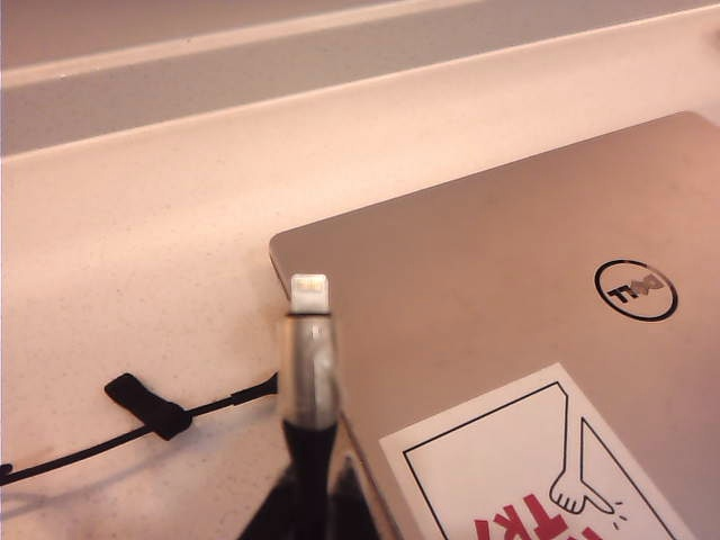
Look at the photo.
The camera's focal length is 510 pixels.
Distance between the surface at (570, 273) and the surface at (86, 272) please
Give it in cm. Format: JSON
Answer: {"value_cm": 26.7}
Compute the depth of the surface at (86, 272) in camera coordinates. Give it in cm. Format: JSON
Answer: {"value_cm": 29.0}
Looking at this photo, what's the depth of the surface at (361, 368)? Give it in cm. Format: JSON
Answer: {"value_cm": 22.9}
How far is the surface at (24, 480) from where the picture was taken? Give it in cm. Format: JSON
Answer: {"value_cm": 21.5}
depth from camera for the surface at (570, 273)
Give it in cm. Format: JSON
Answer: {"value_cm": 26.9}
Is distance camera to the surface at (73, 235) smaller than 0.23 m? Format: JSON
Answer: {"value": false}
